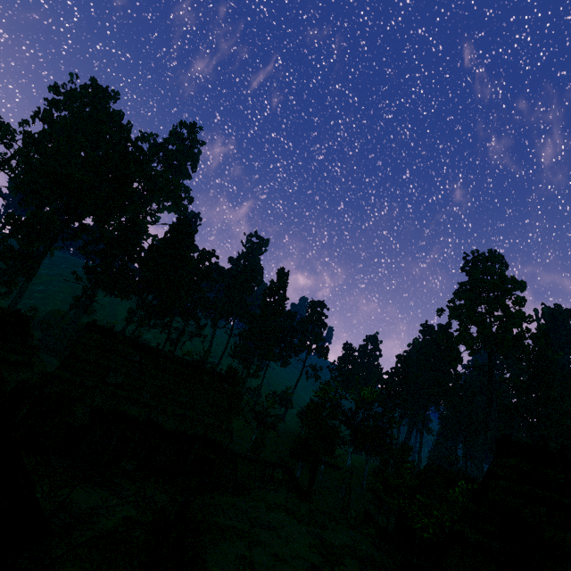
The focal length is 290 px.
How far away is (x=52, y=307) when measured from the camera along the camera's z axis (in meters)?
67.9

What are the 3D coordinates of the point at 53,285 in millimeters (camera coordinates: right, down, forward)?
(-63751, -122, 78312)

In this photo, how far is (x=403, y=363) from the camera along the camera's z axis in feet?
218

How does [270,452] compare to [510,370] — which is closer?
[270,452]

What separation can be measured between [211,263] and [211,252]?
2320 mm

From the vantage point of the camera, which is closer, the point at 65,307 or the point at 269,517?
the point at 269,517

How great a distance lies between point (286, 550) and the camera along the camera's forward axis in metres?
14.8

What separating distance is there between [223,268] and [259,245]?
12330 millimetres

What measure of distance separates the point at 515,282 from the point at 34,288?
11258 centimetres

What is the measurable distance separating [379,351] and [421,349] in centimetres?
1031

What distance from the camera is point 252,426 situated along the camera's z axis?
50.5 metres

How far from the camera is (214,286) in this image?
69.6m

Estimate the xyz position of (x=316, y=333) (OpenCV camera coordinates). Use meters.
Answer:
(7.42, 11.50, 68.81)

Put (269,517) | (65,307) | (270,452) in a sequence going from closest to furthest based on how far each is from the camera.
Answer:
(269,517)
(270,452)
(65,307)

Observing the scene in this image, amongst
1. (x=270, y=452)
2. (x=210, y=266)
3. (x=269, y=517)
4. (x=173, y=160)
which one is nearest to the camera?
(x=269, y=517)

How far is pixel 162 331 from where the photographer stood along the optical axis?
164 ft

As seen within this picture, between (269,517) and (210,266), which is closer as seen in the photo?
(269,517)

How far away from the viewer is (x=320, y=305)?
72.4m

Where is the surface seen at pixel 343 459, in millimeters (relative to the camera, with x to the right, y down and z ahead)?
(10721, 31998, 52375)

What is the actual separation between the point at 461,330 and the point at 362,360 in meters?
24.8

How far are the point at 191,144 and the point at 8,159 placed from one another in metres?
34.7

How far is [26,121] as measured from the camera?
55.2 meters

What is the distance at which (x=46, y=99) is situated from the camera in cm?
5759
